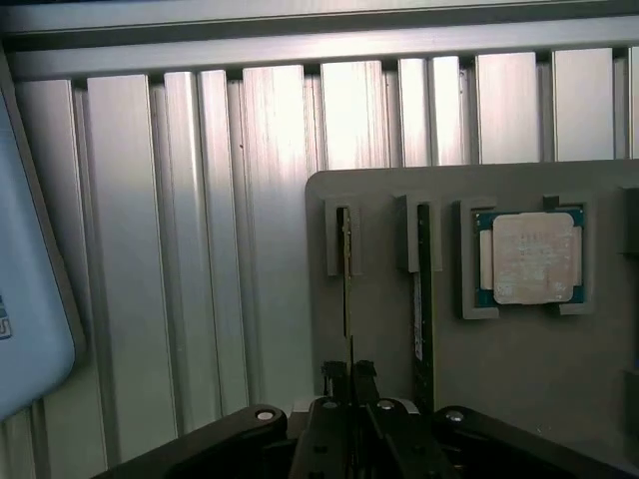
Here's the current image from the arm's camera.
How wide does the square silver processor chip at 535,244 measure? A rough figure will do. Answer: approx. 4 centimetres
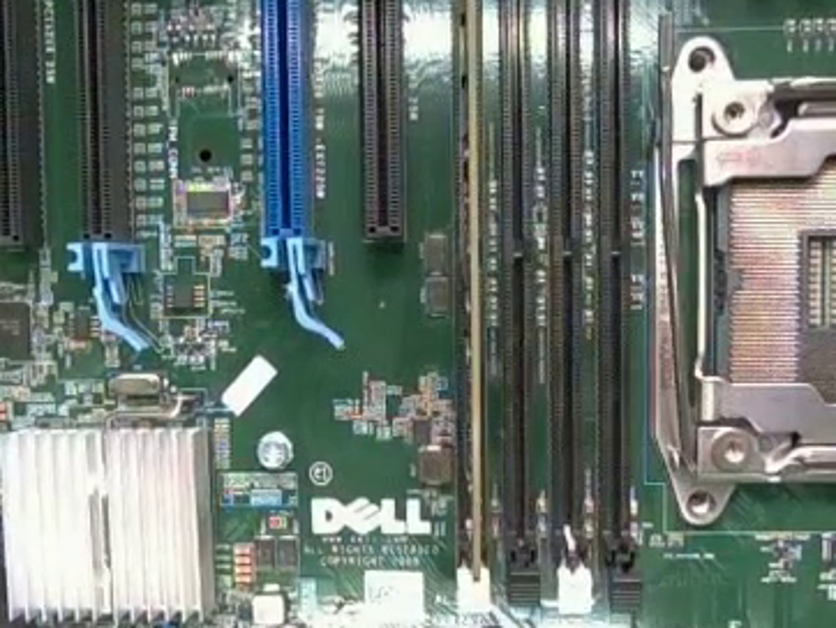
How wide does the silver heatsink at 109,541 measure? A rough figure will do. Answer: approx. 4 centimetres
